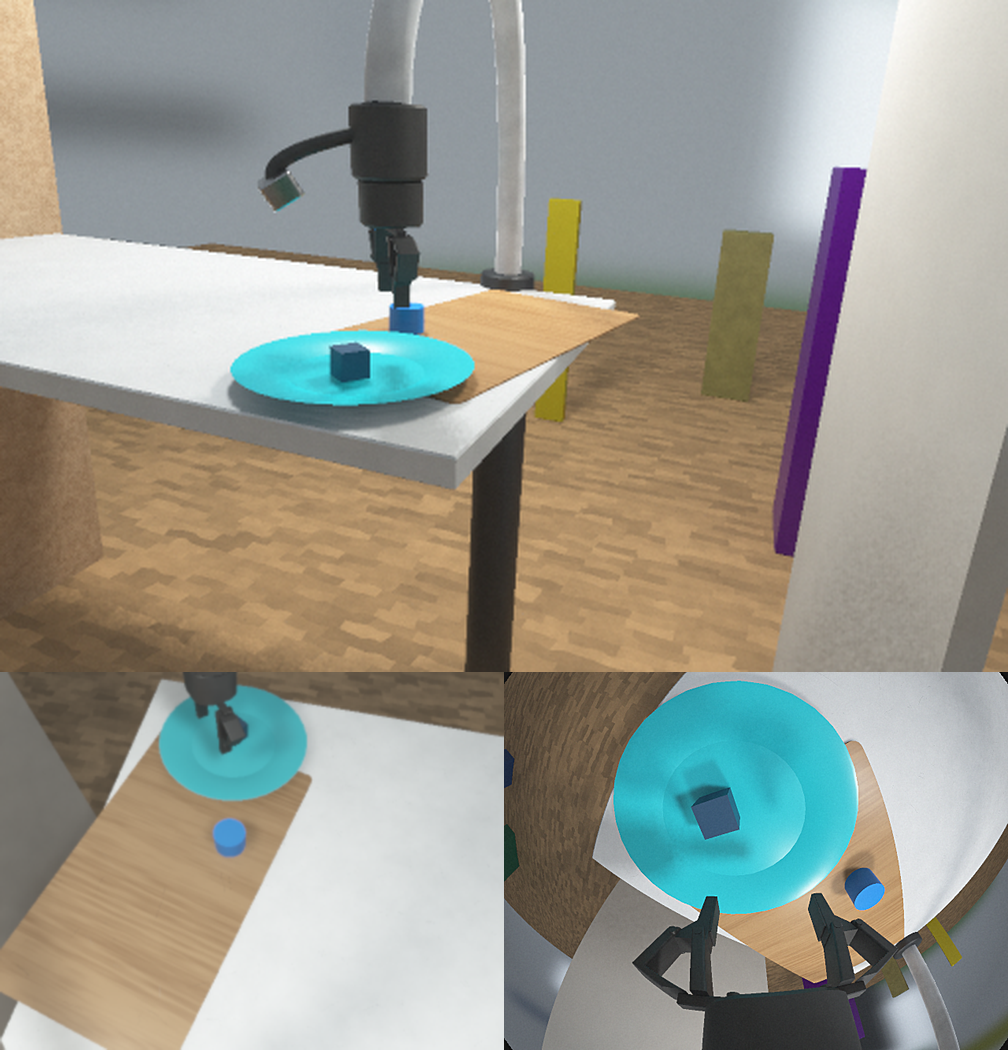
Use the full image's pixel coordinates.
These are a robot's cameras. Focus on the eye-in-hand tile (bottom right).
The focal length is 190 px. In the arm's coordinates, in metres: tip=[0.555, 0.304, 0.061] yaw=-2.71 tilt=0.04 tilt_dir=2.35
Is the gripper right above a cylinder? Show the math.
Cylinder: at (864, 888)
Going straight down, the gripper lands at: (758, 854)
Gap right in the image ~ 0.113 m
Gap up in the image ~ -0.030 m
Image right, in the arm's axes = (cos(yaw), sin(yaw)) = (cos(-2.71), sin(-2.71)) = (-0.908, -0.418)
Image up, in the arm's axes = (-sin(yaw), cos(yaw)) = (0.418, -0.908)
Move = gap right * image right + gap up * image up = 0.113 * (-0.908, -0.418) + (-0.030) * (0.418, -0.908) = (-0.115, -0.020) m
New position = tip + move = (0.555, 0.304) + (-0.115, -0.020) = (0.440, 0.284) m
Distance to move = sqrt((-0.115)**2 + (-0.020)**2) = 0.117 m
Lined up (within 0.02 m)? 0.117 >= 0.02, so no
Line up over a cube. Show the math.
Cube: at (716, 814)
Going straight down, the gripper lands at: (758, 854)
Gap right in the image ~ -0.032 m
Gap up in the image ~ 0.051 m
Image right, in the arm's axes = (cos(yaw), sin(yaw)) = (cos(-2.71), sin(-2.71)) = (-0.908, -0.418)
Image up, in the arm's axes = (-sin(yaw), cos(yaw)) = (0.418, -0.908)
Move = gap right * image right + gap up * image up = -0.032 * (-0.908, -0.418) + 0.051 * (0.418, -0.908) = (0.050, -0.033) m
New position = tip + move = (0.555, 0.304) + (0.050, -0.033) = (0.605, 0.271) m
Distance to move = sqrt(0.050**2 + (-0.033)**2) = 0.060 m
Already lined up (within 0.02 m)? 0.060 >= 0.02, so no
